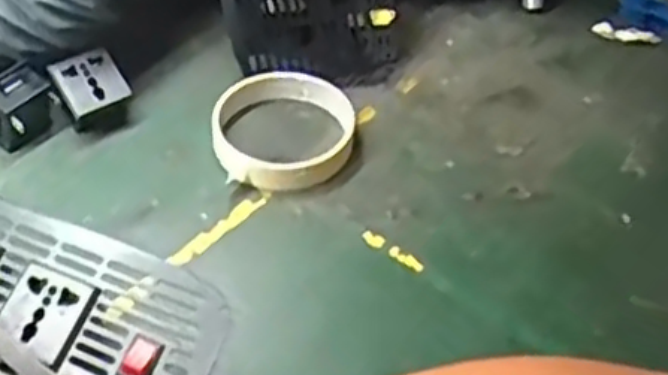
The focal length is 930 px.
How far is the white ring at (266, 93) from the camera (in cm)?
55.5
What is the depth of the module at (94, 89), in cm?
57.3
